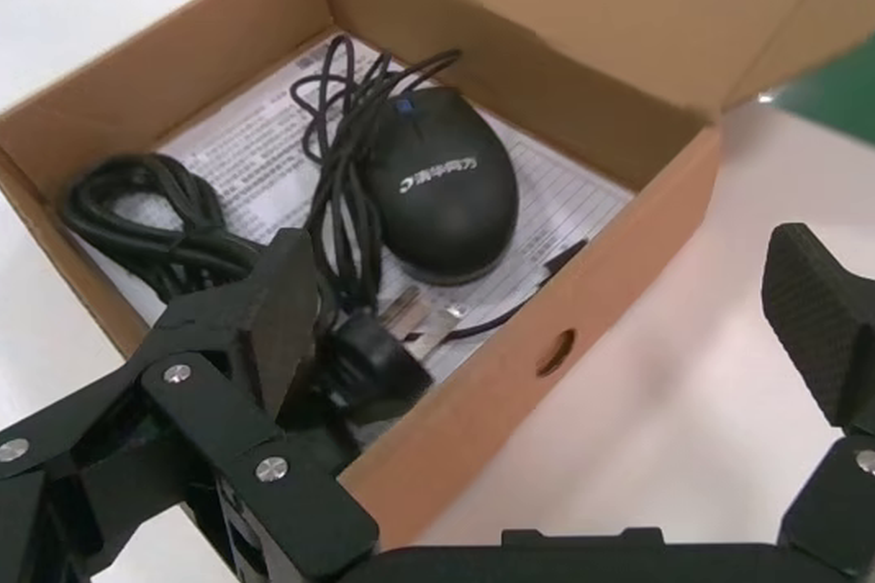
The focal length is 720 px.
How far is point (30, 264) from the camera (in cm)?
32.2
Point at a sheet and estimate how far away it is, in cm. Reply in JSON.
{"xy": [244, 141], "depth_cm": 35.3}
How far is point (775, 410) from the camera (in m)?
0.254
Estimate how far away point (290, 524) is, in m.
0.077
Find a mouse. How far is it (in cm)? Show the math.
Location: (439, 185)
Endpoints: (376, 207), (510, 159)
Size in the image = √((510 - 376)² + (207 - 159)²) = 142 px
Physical size ≈ 5.8 cm
Distance = focal length × physical size / size in the image = 720 × 5.8 / 142 = 29.4 cm
